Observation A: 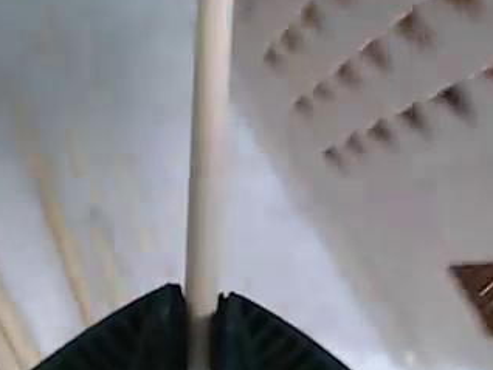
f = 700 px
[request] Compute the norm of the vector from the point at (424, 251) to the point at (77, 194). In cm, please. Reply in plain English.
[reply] About 10.0 centimetres.
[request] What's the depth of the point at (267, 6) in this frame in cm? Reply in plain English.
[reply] Around 18.0 centimetres.
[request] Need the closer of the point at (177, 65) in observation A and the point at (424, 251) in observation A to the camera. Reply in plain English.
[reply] Going with the point at (424, 251) in observation A.
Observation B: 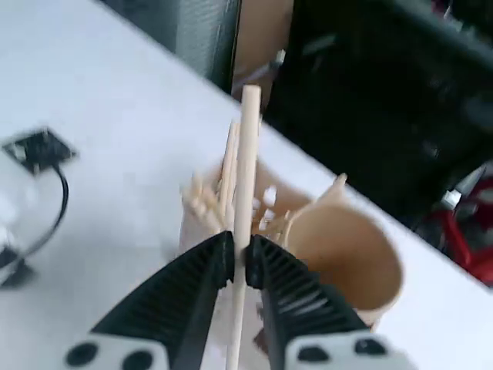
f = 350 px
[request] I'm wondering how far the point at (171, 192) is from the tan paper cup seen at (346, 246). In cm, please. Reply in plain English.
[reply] They're about 23.2 centimetres apart.
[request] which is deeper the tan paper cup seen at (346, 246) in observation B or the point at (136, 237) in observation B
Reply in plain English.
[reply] The more distant is the point at (136, 237) in observation B.
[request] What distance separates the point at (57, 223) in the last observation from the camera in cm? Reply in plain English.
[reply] Its depth is about 35.3 centimetres.
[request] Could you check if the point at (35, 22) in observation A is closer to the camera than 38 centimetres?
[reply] yep
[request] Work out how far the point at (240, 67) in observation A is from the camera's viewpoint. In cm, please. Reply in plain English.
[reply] Somewhere near 21.4 centimetres.
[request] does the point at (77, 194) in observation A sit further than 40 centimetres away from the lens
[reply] nope
